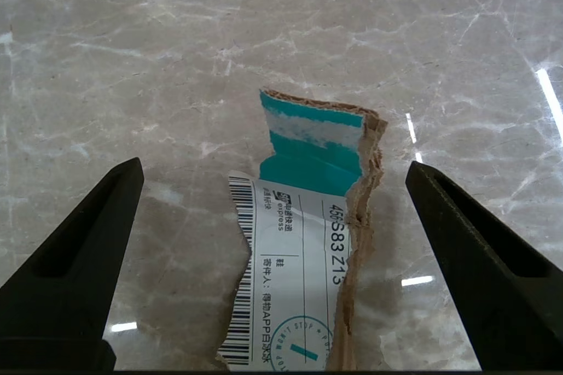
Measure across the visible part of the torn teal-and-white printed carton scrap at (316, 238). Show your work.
Physical span ≈ 5.5 cm
Edges: (240, 228), (369, 246)
Span in pixels = sqrt((369 - 240)^2 + (246 - 228)^2) = 130 px
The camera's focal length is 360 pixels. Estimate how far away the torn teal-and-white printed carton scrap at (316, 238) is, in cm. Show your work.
Distance from the camera = focal length * physical span / span in pixels = 360 * 5.5 / 130 = 15.2 cm
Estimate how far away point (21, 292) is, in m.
0.069
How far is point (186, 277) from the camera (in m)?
0.144
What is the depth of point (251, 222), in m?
0.150
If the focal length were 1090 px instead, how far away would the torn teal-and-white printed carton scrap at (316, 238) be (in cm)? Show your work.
Distance from the camera = focal length * physical span / span in pixels = 1090 * 5.5 / 130 = 46.1 cm
